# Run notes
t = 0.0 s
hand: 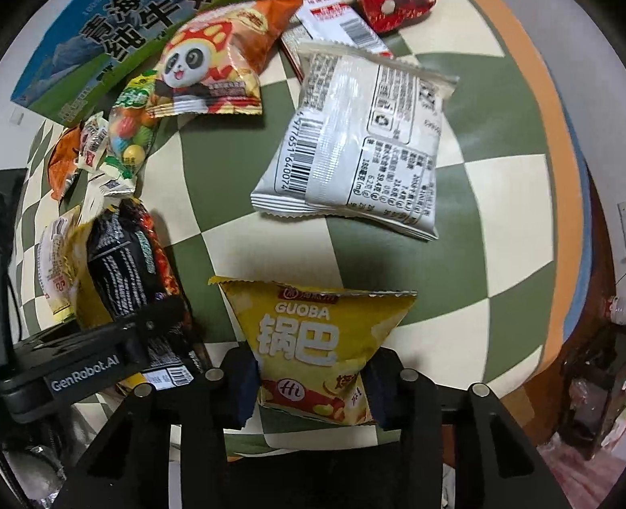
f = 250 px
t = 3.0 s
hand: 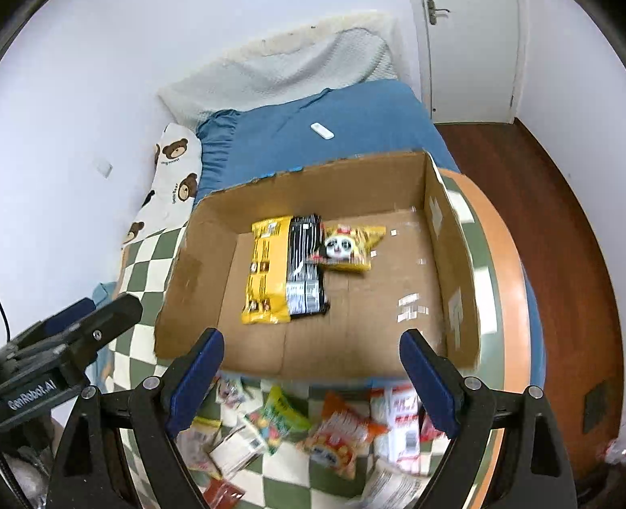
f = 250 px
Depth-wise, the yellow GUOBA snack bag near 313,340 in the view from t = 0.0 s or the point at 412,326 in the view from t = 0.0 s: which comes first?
the yellow GUOBA snack bag near 313,340 in the view from t = 0.0 s
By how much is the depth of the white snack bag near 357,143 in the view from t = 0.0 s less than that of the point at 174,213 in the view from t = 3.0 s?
0.963 m
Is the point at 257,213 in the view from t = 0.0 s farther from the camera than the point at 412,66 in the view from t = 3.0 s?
nope
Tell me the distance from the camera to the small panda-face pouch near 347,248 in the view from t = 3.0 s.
0.293 m
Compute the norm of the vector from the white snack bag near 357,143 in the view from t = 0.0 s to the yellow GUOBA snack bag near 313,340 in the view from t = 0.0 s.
0.087 m
